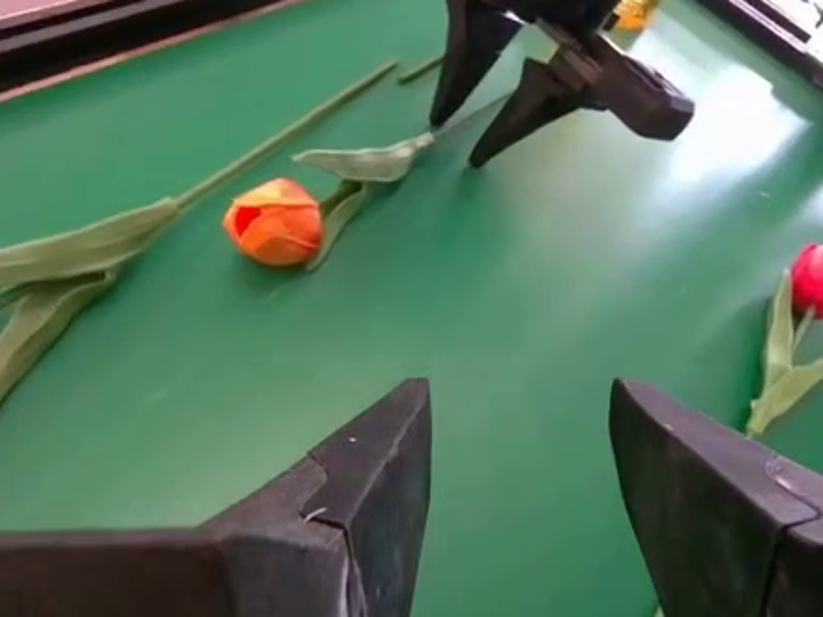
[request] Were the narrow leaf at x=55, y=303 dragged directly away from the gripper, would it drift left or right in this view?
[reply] left
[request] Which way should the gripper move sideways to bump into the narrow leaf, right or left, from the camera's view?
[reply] left
